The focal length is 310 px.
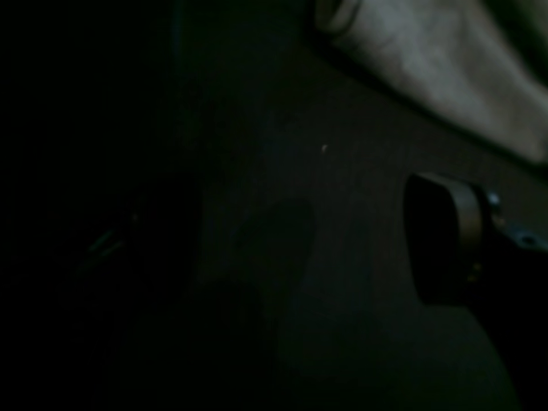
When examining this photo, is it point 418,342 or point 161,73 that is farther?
point 418,342

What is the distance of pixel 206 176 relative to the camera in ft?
0.460

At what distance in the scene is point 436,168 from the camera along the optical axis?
186mm

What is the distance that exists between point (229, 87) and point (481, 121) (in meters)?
0.171

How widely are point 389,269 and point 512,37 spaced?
193 mm

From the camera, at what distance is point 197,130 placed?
0.453 feet

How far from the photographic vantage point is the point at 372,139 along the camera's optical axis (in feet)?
0.554

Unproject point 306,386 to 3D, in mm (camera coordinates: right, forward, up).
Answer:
(17, 161, -96)

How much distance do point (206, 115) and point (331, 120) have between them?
0.206 ft

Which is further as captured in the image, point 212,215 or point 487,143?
point 487,143

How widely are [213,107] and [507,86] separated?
209 mm

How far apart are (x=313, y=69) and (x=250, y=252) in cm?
9.6

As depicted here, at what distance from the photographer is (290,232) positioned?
6.10 inches

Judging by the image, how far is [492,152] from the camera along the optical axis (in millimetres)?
204

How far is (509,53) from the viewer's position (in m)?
0.206

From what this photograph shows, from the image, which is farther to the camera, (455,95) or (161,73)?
(455,95)

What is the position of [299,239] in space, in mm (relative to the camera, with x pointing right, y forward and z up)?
(13, 157, -17)

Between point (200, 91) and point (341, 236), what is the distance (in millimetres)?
98

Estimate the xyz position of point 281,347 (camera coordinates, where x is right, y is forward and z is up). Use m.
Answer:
(0.004, 0.155, -0.072)

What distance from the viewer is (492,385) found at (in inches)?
8.48

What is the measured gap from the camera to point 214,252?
0.468 ft
